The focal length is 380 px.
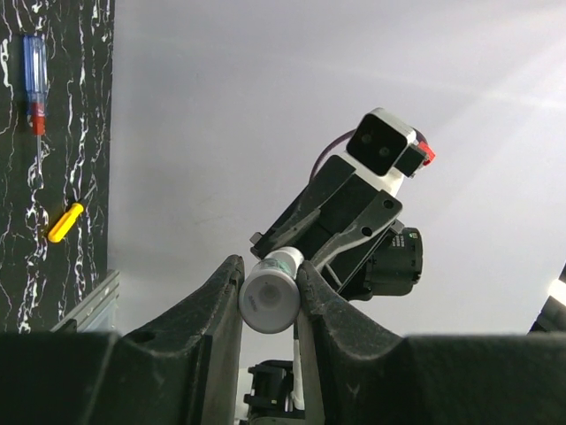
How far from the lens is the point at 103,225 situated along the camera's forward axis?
768 mm

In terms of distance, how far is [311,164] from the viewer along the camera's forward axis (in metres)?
0.776

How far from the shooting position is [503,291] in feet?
2.689

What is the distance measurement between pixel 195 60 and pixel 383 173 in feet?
1.832

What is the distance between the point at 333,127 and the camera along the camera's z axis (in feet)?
2.483

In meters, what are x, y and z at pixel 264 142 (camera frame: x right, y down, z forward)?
(-0.037, -0.139, 0.771)

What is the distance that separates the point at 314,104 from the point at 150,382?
0.743 m

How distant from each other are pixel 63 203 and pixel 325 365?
25.41 inches

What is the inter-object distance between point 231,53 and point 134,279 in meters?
0.530

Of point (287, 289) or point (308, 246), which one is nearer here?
point (287, 289)

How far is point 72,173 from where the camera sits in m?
0.615

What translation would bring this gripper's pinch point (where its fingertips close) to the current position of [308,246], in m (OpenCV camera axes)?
(0.024, 0.006, 0.138)

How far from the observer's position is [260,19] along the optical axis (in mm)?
725

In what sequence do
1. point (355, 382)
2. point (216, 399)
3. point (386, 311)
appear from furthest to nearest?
point (386, 311), point (216, 399), point (355, 382)

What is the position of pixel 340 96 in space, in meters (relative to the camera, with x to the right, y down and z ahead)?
(0.112, -0.223, 0.744)

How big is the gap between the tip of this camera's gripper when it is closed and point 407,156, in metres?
0.204

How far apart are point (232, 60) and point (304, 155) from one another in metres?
0.231

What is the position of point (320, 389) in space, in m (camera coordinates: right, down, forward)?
(0.007, 0.034, 0.072)

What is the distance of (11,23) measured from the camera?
1.423 feet

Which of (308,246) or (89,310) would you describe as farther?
(89,310)

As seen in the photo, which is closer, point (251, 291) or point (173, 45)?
point (251, 291)

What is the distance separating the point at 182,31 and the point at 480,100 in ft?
1.918

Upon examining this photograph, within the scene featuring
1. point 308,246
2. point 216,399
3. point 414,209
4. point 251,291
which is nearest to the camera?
point 216,399

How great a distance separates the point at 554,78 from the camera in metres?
0.723

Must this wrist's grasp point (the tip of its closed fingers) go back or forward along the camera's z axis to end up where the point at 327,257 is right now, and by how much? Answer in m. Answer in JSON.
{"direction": "forward", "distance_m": 0.085}

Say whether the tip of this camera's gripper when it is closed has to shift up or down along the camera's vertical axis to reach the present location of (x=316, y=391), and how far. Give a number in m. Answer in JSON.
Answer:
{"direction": "down", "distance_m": 0.019}

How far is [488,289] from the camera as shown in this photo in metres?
0.820
